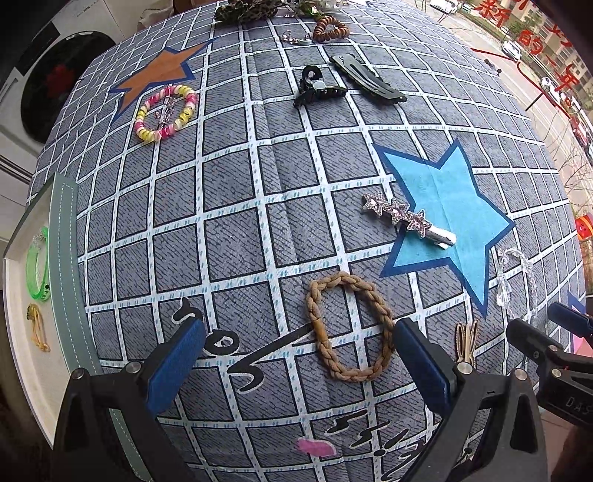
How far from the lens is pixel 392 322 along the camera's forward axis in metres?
0.117

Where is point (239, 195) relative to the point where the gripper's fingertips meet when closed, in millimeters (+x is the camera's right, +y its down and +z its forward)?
(-36, -70, 2)

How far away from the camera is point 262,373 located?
0.373 ft

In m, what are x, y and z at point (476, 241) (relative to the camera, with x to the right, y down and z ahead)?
(0.125, -0.008, 0.126)

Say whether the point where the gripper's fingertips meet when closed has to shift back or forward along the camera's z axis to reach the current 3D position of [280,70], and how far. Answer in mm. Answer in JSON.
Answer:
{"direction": "forward", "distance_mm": 24}

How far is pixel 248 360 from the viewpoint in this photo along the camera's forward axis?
0.115 meters

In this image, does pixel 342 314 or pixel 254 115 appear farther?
pixel 254 115

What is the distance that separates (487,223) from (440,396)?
0.449ft

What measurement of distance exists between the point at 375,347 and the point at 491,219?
0.132 metres

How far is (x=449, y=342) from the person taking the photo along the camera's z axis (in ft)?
0.374

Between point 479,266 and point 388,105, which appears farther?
point 388,105

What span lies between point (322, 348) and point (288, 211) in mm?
78

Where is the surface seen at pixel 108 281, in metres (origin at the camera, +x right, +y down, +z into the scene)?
(-0.141, 0.021, 0.125)

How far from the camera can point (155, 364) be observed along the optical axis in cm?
6.6

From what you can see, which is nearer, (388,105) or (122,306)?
(122,306)

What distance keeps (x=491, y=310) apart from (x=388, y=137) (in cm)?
14.5

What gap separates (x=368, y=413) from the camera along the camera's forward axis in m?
0.107

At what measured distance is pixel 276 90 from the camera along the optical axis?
0.494 feet

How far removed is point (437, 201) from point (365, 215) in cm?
5.5

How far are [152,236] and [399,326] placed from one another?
15.7 cm

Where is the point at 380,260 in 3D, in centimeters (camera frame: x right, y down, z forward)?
(4.6, 0.4, 12.4)

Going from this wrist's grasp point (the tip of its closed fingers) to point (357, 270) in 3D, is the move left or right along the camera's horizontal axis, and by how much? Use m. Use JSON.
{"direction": "right", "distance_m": 0.033}

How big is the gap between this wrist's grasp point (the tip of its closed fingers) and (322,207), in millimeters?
63

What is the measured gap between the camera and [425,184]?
0.133m

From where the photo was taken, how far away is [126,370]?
5.9cm
